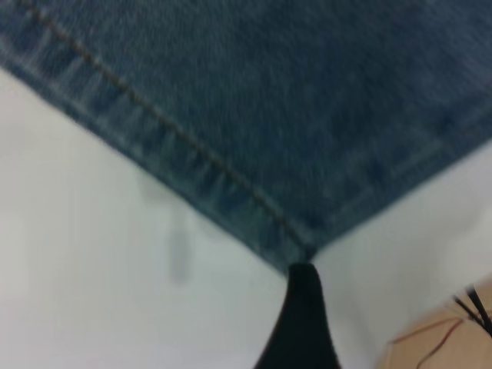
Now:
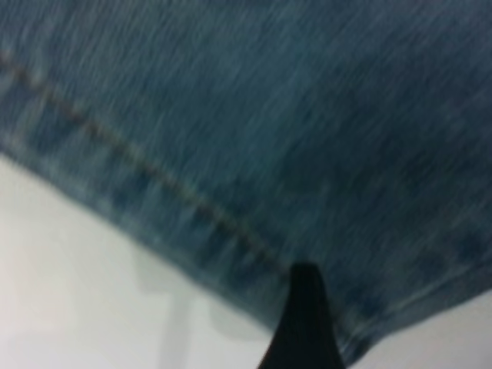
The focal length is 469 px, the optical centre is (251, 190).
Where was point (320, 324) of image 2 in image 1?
on the gripper
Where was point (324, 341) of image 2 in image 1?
on the gripper
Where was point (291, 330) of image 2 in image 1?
on the gripper
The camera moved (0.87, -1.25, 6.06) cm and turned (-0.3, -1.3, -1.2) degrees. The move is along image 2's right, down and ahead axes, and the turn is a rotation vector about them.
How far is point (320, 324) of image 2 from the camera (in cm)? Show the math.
Same point in image 1: it moves with the camera, so can't triangulate
Estimated depth ≈ 9.6 cm
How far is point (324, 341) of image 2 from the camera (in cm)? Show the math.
Same point in image 1: it moves with the camera, so can't triangulate
Estimated depth ≈ 9.0 cm
